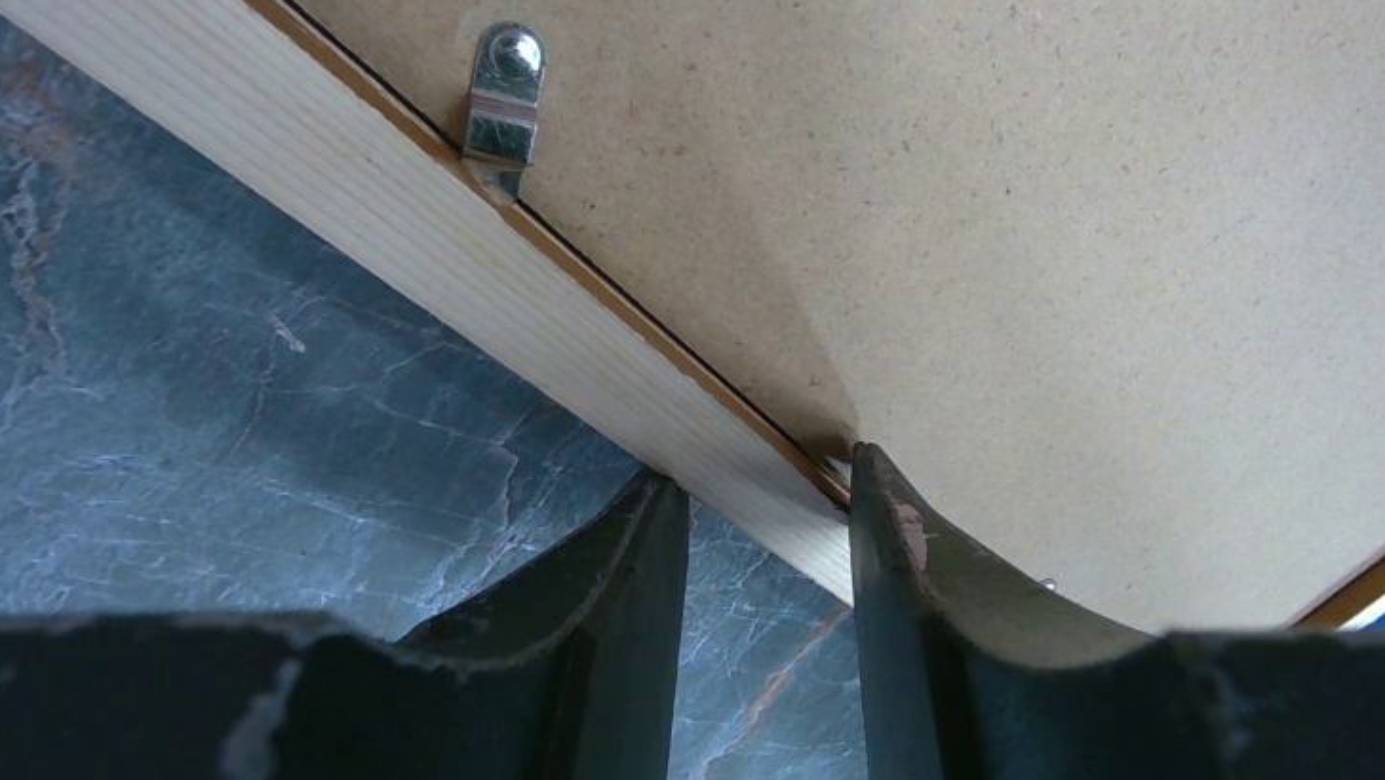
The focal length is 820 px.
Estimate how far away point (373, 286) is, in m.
0.11
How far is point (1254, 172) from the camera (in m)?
0.15
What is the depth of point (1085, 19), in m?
0.12
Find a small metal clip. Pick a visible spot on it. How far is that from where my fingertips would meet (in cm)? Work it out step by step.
Where the fingertips would meet: at (765, 464), depth ≈ 14.9 cm
Small metal clip: at (508, 71), depth ≈ 9.7 cm
Forward = object depth − fingertip depth = 9.7 − 14.9 = -5.2 cm
Right of the fingertips ≈ -3.0 cm
Down from the fingertips ≈ -5.3 cm
Total distance = √(forward² + right² + down²) = √((-5.2)² + (-3.0)² + (-5.3)²) = 8.0 cm
